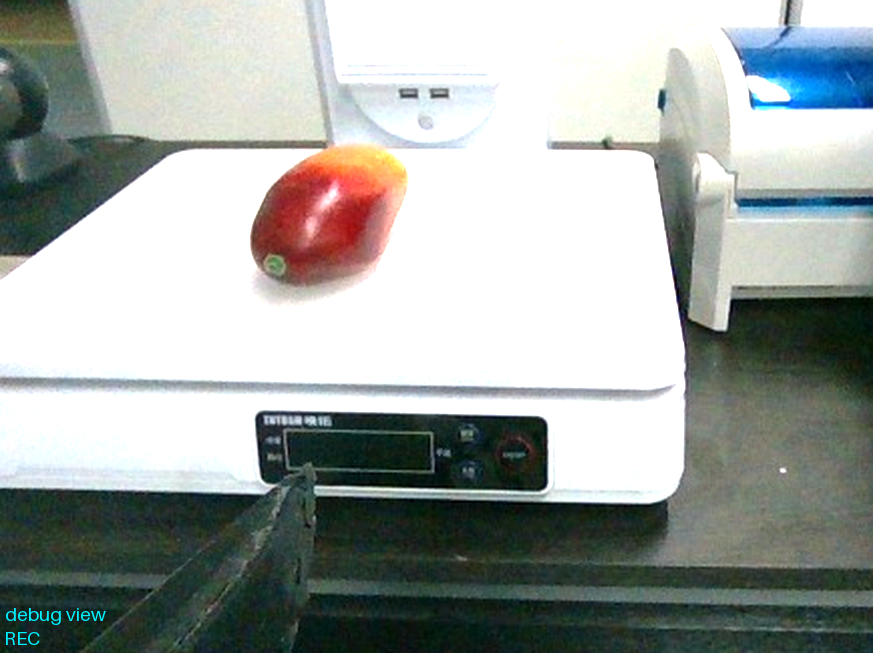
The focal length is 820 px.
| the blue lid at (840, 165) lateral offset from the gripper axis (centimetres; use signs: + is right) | 15.2 |
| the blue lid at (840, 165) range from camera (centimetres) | 48.3 |
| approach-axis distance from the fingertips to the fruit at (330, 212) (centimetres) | 28.1 |
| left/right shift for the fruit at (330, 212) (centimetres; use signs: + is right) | -12.2 |
